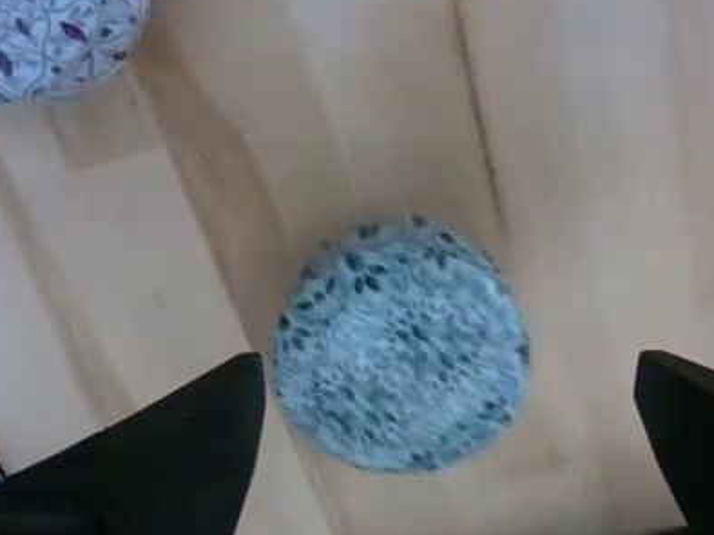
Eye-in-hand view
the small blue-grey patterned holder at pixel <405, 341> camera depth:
13.8 cm
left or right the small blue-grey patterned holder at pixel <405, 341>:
left
